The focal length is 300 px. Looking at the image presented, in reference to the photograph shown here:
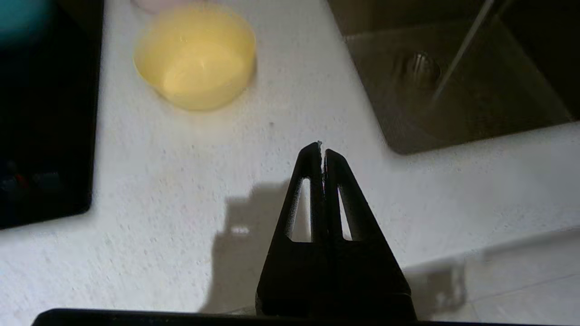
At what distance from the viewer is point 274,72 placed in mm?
363

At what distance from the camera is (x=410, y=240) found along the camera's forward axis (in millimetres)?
267

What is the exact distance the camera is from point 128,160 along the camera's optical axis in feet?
0.974

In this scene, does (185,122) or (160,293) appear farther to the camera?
(185,122)

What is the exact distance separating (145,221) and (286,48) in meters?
0.266

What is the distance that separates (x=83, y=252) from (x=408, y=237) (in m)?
0.290

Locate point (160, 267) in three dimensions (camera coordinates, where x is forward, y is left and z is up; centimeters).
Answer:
(25.2, 11.2, -8.7)

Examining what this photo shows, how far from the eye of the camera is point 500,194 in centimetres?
28.9

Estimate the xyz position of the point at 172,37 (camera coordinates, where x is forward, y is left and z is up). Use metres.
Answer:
(0.353, 0.143, 0.156)

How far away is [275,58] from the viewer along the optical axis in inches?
14.73

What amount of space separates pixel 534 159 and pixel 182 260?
1.194 ft

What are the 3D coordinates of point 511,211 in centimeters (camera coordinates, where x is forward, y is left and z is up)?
(28.1, -21.2, -4.3)

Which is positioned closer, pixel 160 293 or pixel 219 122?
pixel 160 293

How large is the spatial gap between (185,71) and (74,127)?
0.136m

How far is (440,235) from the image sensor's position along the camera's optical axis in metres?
0.270

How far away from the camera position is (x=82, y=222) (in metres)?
0.268

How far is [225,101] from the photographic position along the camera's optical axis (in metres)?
0.332

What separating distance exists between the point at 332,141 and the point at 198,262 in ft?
0.585

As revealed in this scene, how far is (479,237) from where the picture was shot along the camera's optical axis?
26.9cm

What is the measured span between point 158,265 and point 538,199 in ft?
1.188

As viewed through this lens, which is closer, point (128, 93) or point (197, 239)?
point (197, 239)
